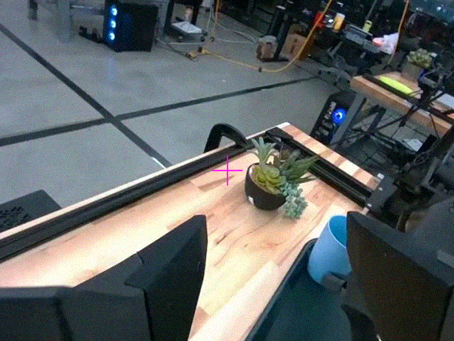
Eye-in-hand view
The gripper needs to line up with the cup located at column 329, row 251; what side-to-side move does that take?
11.5 centimetres right

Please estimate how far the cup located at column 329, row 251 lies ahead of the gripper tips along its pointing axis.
30.3 centimetres

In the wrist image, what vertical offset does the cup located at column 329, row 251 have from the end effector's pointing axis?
21.6 centimetres down

